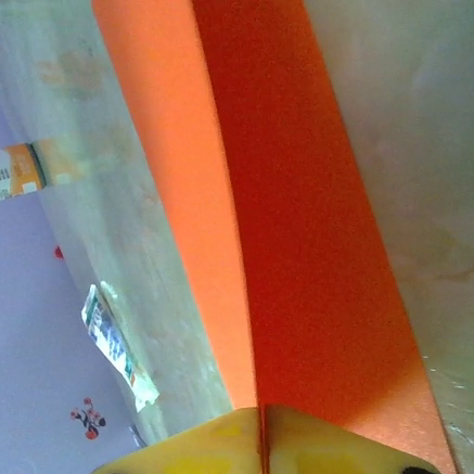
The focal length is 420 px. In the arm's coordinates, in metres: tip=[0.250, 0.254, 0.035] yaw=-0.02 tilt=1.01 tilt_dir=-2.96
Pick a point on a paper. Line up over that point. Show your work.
Paper: at (284, 217)
Spot straight below the gripper: (309, 398)
Error right in the picture ≈ -0.016 m
Error up in the picture ≈ 0.039 m
Picture right, in the arm's axes = (cos(yaw), sin(yaw)) = (cos(-0.02), sin(-0.02)) = (1.000, -0.020)
Picture up, in the arm's axes = (-sin(yaw), cos(yaw)) = (0.020, 1.000)
Move = error right × picture right + error up × picture up = -0.016 × (1.000, -0.020) + 0.039 × (0.020, 1.000) = (-0.015, 0.039) m
New position = tip + move = (0.250, 0.254) + (-0.015, 0.039) = (0.235, 0.293) m
Length of the move = √((-0.015)² + 0.039²) = 0.042 m
Already lined up (within 0.02 m)? 0.042 ≥ 0.02, so no
